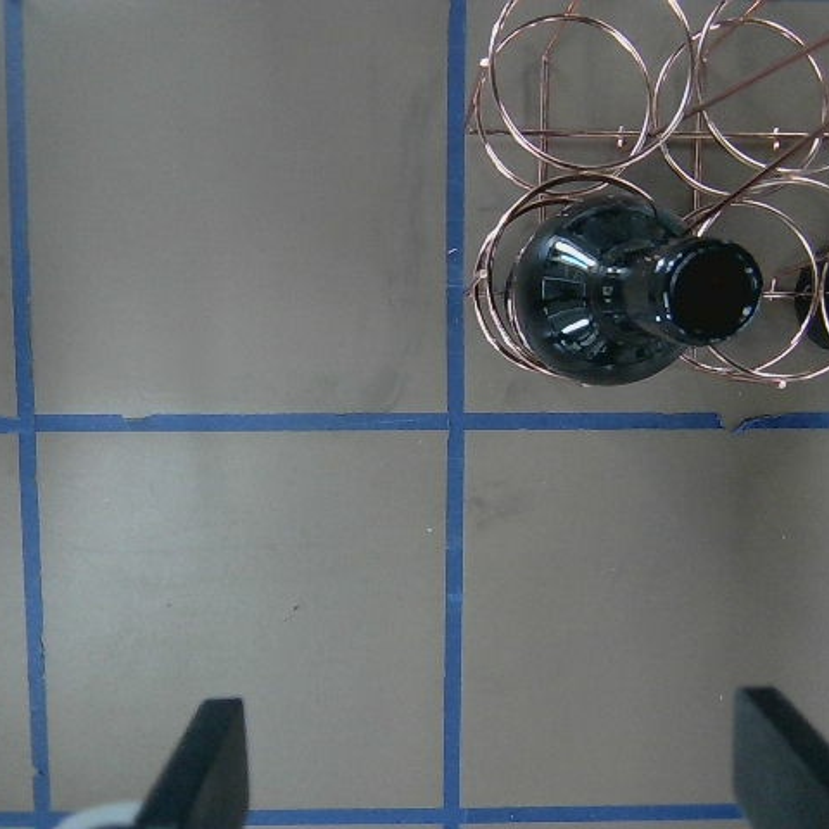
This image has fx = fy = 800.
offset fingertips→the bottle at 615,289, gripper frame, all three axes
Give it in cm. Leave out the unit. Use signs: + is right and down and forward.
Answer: (+4.9, -9.0, +10.4)
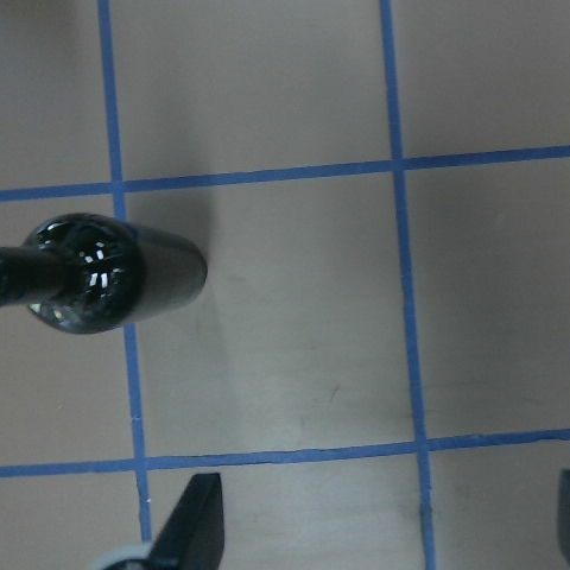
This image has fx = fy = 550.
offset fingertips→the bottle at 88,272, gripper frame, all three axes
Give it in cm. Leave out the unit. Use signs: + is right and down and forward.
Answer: (-14.7, -5.1, +13.6)
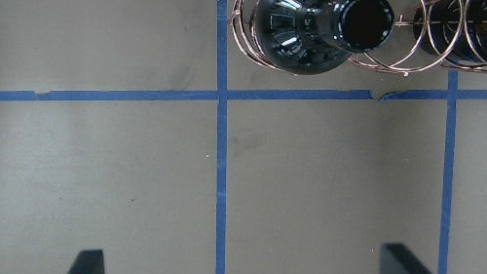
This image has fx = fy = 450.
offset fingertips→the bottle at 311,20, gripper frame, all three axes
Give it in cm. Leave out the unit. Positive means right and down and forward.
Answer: (+4.8, -8.9, +10.7)
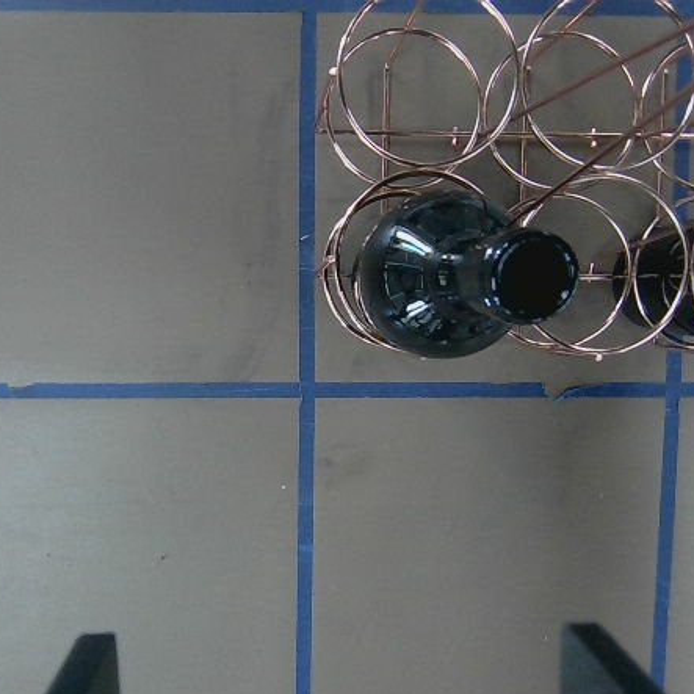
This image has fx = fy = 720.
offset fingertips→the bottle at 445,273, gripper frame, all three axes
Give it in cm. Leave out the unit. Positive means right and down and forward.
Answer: (+4.9, -8.7, +11.9)
